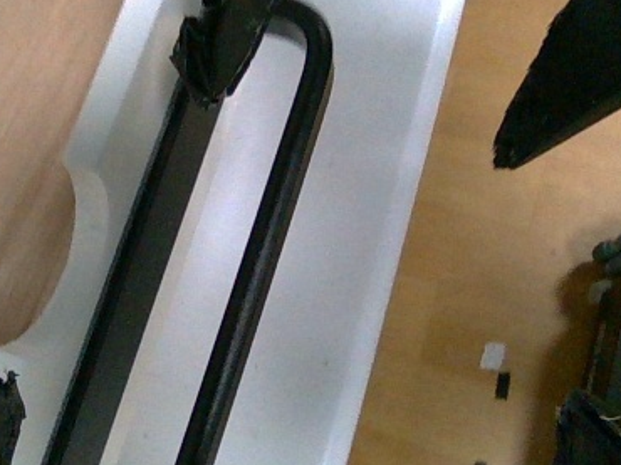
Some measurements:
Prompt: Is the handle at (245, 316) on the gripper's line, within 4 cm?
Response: Yes.

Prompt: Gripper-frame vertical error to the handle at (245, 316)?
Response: Down 2.3 cm.

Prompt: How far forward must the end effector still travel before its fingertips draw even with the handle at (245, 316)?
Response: About 4.8 cm.

